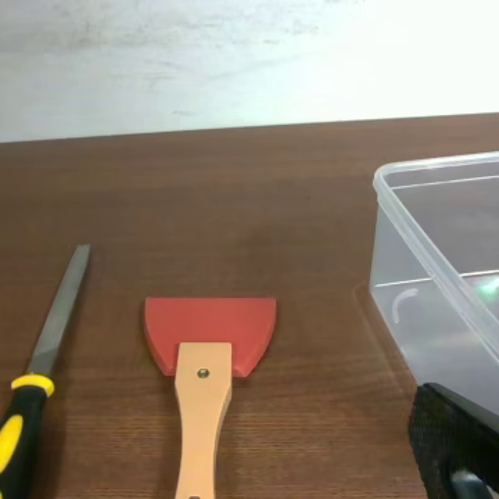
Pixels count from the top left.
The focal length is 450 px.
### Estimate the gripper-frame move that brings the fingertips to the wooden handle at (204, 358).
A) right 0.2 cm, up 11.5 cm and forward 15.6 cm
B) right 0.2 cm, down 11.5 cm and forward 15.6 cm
B)

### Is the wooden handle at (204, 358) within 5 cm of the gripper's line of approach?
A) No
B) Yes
A)

